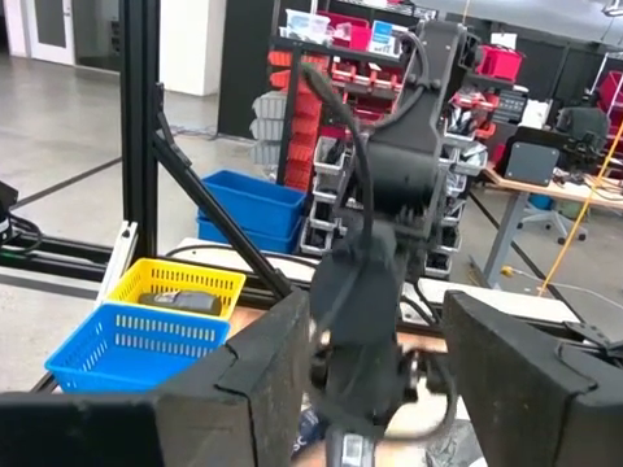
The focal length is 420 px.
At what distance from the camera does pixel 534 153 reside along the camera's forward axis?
202.8cm

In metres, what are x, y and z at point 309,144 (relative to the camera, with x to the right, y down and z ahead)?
(-0.009, -0.558, 2.636)

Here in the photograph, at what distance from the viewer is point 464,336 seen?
8.9 cm

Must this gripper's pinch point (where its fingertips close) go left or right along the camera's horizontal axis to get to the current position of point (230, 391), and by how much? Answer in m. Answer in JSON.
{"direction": "left", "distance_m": 0.028}

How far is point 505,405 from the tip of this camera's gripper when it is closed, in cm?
4.2

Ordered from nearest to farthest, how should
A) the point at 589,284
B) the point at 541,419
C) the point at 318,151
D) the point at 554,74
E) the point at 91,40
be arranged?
the point at 541,419, the point at 318,151, the point at 589,284, the point at 554,74, the point at 91,40

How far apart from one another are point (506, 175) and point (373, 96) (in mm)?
839

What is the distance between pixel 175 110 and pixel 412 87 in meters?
5.05

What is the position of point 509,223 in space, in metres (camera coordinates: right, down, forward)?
(1.225, -0.061, 2.520)

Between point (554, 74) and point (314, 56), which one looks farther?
point (554, 74)

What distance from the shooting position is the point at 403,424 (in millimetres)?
464

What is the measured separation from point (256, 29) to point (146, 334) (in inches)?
171.40

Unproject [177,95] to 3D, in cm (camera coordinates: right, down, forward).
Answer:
(-164.7, -170.3, 524.1)

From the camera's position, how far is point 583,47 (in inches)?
169.92

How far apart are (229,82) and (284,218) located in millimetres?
2770

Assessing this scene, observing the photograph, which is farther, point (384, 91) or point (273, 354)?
point (384, 91)

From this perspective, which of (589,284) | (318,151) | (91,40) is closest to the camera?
(318,151)

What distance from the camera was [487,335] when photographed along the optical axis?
78 mm

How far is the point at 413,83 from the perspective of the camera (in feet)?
1.24

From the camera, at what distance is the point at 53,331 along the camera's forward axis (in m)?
1.70

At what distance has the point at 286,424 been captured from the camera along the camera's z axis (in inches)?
3.08

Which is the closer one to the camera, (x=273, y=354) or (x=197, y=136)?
(x=273, y=354)

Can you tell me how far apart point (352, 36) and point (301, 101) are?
51.7cm

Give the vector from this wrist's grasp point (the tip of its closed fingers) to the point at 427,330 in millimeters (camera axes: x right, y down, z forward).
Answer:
(159, 127, 514)

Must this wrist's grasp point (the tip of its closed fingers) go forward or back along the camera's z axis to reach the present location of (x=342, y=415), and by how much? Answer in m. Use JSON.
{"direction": "forward", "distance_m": 0.192}

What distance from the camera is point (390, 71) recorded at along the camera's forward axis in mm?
2198

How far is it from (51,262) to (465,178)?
6.347 feet
